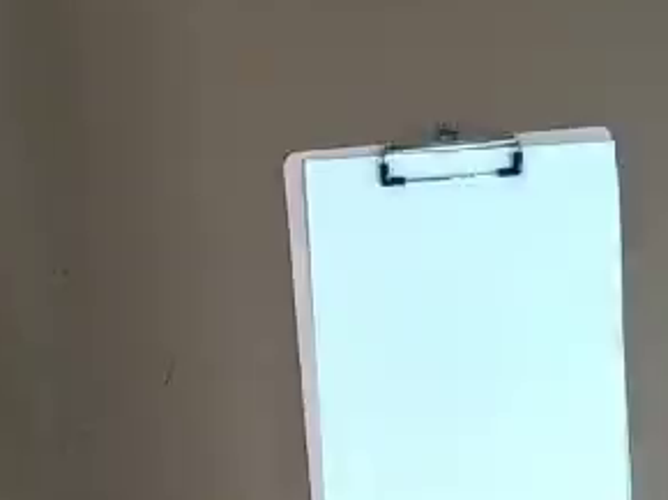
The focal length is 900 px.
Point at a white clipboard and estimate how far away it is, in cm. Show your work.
Pixel: (466, 365)
Endpoints: (302, 377), (626, 351)
Size in pixels = sqrt((626 - 302)**2 + (377 - 351)**2) = 325 px
Physical size ~ 22.5 cm
Depth = focal length * physical size / size in pixels = 900 * 22.5 / 325 = 62.3 cm
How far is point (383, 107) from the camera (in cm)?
60.3
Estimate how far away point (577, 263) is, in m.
0.610
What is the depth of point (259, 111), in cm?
60.4
